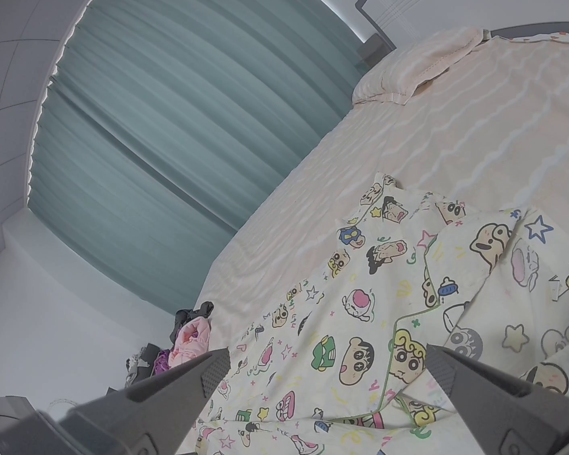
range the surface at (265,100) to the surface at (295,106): 0.22 m
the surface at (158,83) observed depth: 1.29 m
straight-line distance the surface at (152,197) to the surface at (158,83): 0.90 m
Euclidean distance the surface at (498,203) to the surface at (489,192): 0.02 m
